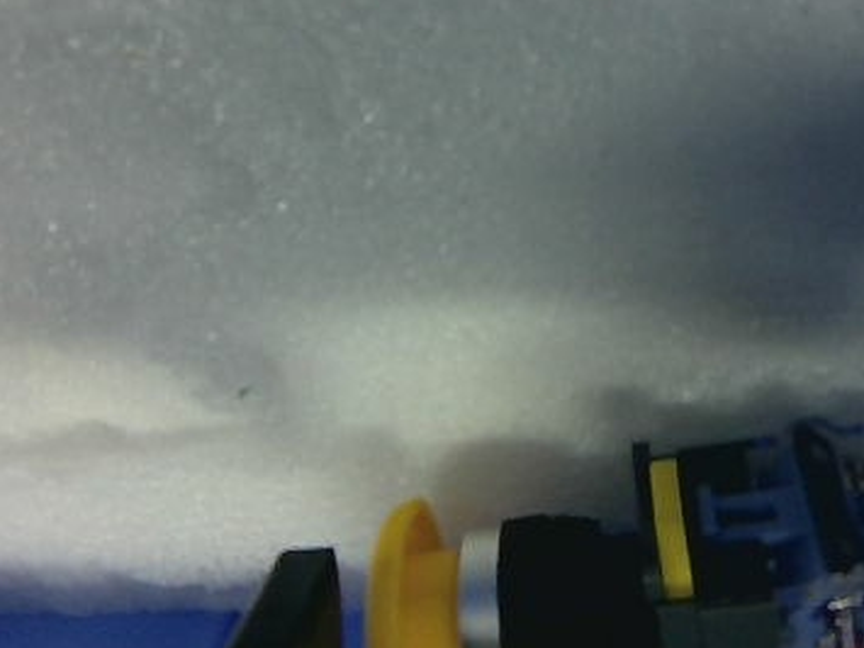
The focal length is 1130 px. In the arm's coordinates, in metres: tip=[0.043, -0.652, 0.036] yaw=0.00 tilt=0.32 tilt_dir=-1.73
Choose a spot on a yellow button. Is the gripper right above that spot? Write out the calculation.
Yellow button: pixel (670, 605)
Spot straight below the gripper: (668, 575)
Gap right in the picture ≈ 0.000 m
Gap up in the picture ≈ 0.010 m (as if seen from straight overhead; perspective puts the point's pixel below the landing spot)
Picture right, in the arm's axes = (cos(yaw), sin(yaw)) = (cos(0.00), sin(0.00)) = (1.000, 0.000)
Picture up, in the arm's axes = (-sin(yaw), cos(yaw)) = (0.000, 1.000)
Move = gap right × picture right + gap up × picture up = 0.000 × (1.000, 0.000) + 0.010 × (0.000, 1.000) = (0.000, 0.010) m
Goal = tip + move = (0.043, -0.652) + (0.000, 0.010) = (0.043, -0.642) m
Distance to move = √(0.000² + 0.010²) = 0.010 m
Lined up (within 0.02 m)? 0.010 < 0.02, so yes
